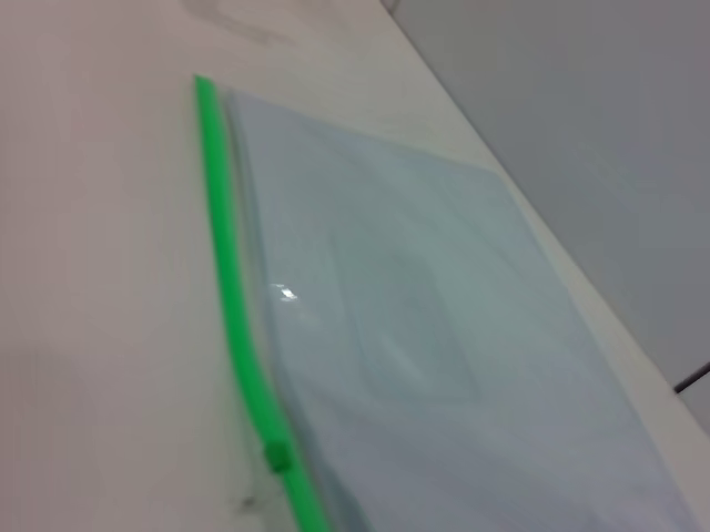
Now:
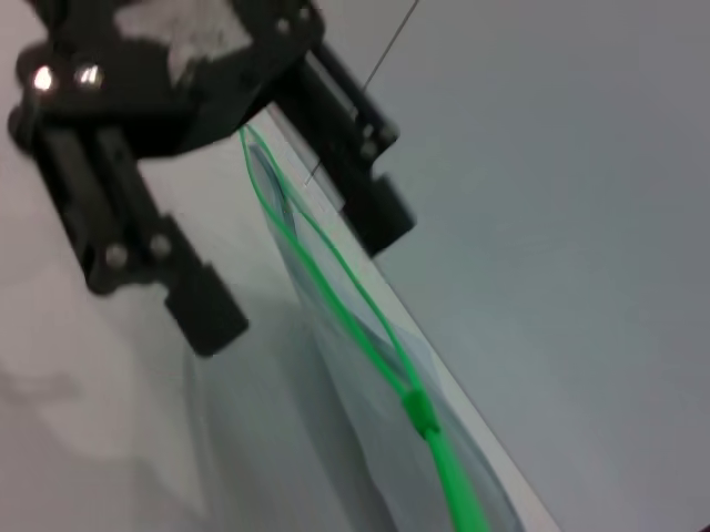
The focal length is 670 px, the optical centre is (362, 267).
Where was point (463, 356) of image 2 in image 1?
[537, 178]
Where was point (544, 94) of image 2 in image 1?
out of view
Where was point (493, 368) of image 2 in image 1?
[567, 187]
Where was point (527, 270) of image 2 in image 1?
[609, 84]
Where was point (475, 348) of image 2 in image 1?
[550, 169]
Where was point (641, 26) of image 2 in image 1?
out of view
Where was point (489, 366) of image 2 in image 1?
[564, 185]
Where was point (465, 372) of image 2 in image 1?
[539, 194]
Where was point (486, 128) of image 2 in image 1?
out of view
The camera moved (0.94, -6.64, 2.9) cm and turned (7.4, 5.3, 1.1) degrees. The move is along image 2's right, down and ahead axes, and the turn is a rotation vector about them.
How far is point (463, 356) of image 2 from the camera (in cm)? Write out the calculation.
Same point in image 1: (537, 178)
Lens distortion: small
With the camera's turn undone = (537, 178) rotated by (-7.4, -5.3, -1.1) degrees = (470, 263)
Shift in y = 263 - 356 = -93 px
Pixels from centre = 263 - 267 = -4 px
Depth = (focal length × move down - pixels from centre × move ahead) / shift = (670 × (-6.64) - (-4) × 2.9) / (-93) = (-4448.8 - (-11.6)) / (-93) = -4437.2 / (-93) = 47.7 cm
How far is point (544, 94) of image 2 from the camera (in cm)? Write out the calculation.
Same point in image 1: out of view, so can't triangulate
Depth by eye ≈ 43.2 cm
